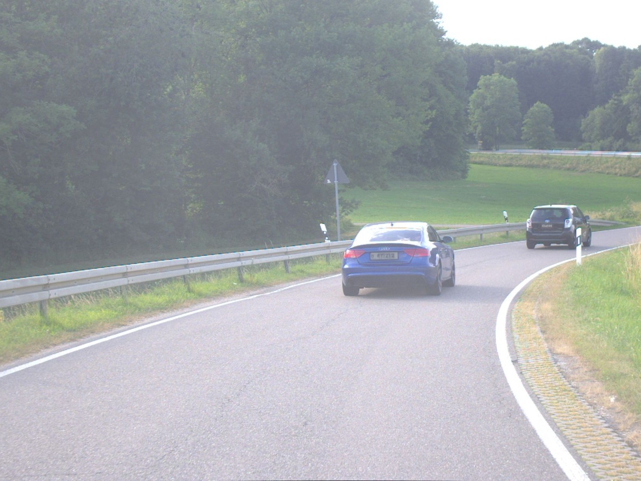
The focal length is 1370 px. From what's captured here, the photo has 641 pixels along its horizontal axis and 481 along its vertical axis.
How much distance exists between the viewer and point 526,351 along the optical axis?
16.1 meters

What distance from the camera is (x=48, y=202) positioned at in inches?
2866

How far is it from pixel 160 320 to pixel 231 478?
12678 mm

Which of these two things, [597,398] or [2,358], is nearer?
[597,398]

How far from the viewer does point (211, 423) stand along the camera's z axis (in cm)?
1049

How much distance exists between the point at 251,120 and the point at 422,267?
55663mm

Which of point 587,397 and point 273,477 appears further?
point 587,397

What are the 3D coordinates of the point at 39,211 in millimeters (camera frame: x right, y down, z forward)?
(-14675, -1535, 71914)

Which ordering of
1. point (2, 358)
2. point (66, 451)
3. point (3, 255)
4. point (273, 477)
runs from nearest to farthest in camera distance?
point (273, 477)
point (66, 451)
point (2, 358)
point (3, 255)

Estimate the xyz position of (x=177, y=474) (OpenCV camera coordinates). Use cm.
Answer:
(-86, 140, 829)

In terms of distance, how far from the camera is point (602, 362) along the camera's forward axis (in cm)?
1489

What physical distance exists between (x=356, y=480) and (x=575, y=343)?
31.5 feet

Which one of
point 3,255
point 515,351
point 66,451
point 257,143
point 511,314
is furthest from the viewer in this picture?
point 257,143

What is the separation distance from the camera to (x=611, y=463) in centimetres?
882

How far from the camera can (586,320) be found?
66.6ft

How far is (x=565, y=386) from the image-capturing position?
1290 centimetres

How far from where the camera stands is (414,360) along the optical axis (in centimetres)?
1492

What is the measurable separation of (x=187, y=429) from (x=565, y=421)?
2.98 meters

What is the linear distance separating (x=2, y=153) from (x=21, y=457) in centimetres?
6479

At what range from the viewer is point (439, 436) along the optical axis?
9.78 metres

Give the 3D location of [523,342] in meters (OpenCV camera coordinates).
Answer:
(2.54, 1.27, 17.15)

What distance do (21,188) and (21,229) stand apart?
3.19 meters

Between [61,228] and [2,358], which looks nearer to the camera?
[2,358]
